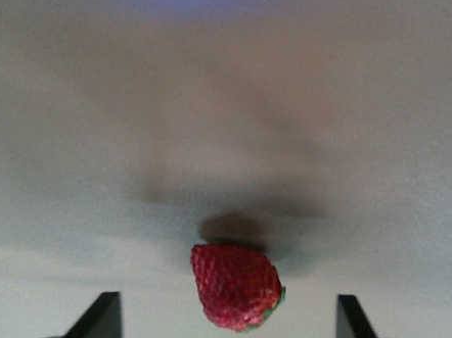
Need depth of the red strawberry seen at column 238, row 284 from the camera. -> ~14.8 cm
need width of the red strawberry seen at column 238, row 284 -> ~3.2 cm
